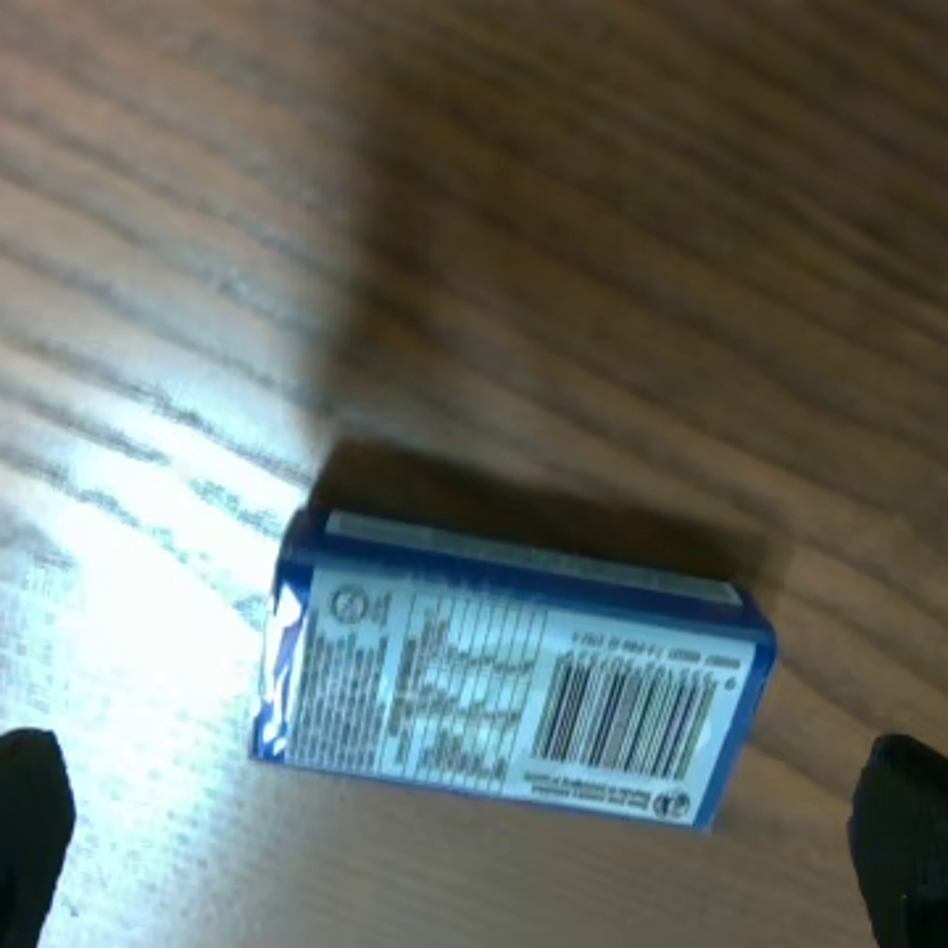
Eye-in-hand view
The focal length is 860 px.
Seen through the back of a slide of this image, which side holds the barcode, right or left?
left
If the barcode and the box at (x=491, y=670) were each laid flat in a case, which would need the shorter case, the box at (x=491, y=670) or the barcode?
the barcode
